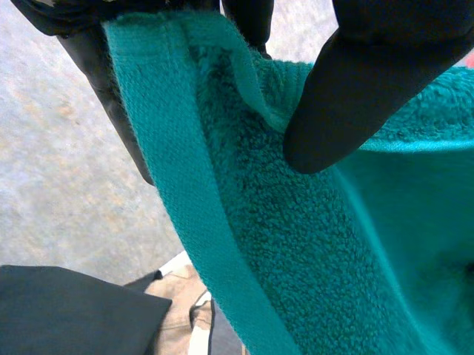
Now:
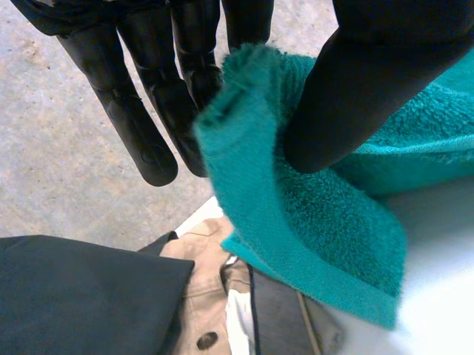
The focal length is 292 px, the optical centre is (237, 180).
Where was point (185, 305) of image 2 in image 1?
[159, 335]
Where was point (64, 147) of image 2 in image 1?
[78, 187]
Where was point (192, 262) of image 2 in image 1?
[170, 300]
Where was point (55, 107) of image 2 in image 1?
[76, 154]
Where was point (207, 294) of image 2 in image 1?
[177, 328]
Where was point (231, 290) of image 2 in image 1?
[196, 326]
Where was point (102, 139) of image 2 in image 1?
[110, 183]
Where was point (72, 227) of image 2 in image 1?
[73, 256]
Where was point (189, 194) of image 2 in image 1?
[177, 237]
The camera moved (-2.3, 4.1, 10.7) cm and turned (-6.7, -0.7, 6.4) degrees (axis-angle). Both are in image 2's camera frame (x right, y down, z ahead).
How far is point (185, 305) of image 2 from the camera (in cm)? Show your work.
In image 1: (159, 335)
Lens distortion: small
With the camera's turn undone = (159, 335) rotated by (6.7, 0.7, -6.4) degrees = (182, 300)
Parallax in y = 300 - 305 = -5 px, too small to triangulate
Estimated depth ≈ 28.9 cm
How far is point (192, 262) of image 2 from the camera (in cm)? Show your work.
In image 1: (170, 300)
Lens distortion: small
With the camera's turn undone = (170, 300) rotated by (6.7, 0.7, -6.4) degrees = (188, 268)
Parallax in y = 268 - 262 = 6 px, too small to triangulate
Estimated depth ≈ 32.7 cm
